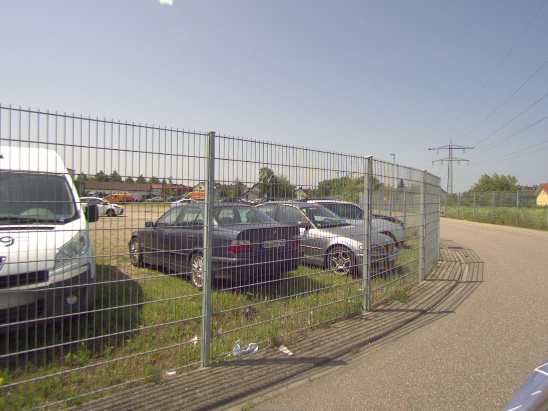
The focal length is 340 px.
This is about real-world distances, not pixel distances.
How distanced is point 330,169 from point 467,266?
19.6 feet

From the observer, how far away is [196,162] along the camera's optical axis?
9.96ft

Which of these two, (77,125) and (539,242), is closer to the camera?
(77,125)

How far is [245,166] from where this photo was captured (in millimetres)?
3337

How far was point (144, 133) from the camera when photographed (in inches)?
108

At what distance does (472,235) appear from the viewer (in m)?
14.7

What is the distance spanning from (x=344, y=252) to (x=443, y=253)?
4.41m

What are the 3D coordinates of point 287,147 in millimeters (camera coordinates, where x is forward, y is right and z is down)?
(3695, 142, -608)

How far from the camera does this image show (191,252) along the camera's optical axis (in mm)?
5694

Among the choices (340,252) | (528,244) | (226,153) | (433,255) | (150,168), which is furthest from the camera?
(528,244)

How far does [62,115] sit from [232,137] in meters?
1.38

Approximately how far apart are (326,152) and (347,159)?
398 millimetres

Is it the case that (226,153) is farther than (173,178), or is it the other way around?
(226,153)

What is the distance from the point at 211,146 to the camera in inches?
122

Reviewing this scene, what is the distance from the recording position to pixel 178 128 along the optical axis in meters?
2.90

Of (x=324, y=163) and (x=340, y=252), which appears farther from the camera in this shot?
(x=340, y=252)

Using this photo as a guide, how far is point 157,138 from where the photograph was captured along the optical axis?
2806mm

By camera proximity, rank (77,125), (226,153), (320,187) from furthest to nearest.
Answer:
1. (320,187)
2. (226,153)
3. (77,125)

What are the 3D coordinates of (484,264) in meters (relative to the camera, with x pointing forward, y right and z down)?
(8.38, 5.16, 1.38)

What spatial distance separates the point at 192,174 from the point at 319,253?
15.1ft

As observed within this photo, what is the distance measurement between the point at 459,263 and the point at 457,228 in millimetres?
10725

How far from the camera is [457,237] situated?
46.9 ft

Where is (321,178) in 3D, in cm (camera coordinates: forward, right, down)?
(400, 55, -31)
